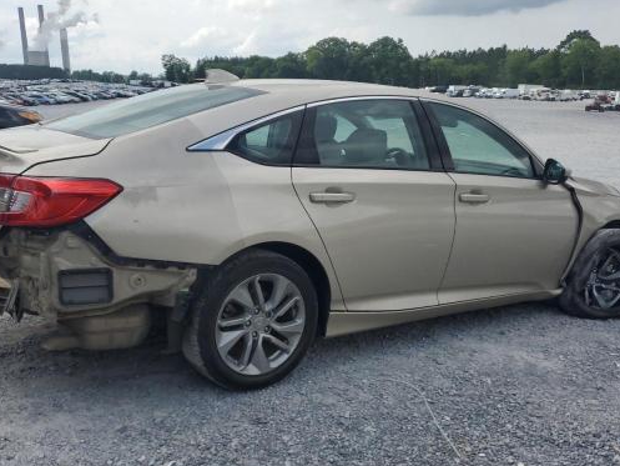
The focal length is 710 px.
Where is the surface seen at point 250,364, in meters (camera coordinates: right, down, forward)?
(-0.32, 0.70, 3.76)

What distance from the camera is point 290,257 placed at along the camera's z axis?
12.7 feet

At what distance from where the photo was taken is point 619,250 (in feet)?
17.5

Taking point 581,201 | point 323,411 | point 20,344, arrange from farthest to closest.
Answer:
1. point 581,201
2. point 20,344
3. point 323,411

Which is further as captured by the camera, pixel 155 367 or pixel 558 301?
pixel 558 301

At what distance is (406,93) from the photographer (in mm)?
4531

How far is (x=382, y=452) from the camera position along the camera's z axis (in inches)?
128

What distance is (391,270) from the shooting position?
4184 mm

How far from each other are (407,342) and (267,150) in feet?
5.53

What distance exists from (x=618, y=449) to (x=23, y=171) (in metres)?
3.13

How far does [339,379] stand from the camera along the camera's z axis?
13.3 feet

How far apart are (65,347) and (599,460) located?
261 centimetres

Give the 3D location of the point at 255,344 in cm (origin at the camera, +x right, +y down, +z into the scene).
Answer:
(-29, 59, 375)

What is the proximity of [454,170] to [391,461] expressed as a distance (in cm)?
201

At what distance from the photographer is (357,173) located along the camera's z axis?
13.3 feet

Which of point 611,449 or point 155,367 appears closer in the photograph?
point 611,449

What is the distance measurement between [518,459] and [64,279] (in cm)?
226

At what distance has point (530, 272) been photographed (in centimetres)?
495

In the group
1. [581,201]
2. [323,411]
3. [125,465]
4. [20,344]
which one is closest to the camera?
[125,465]

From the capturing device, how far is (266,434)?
337 centimetres

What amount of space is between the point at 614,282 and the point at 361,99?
2.58 m

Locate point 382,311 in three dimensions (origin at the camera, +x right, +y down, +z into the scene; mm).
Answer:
(431, 468, 4206)

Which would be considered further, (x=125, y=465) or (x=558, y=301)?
(x=558, y=301)
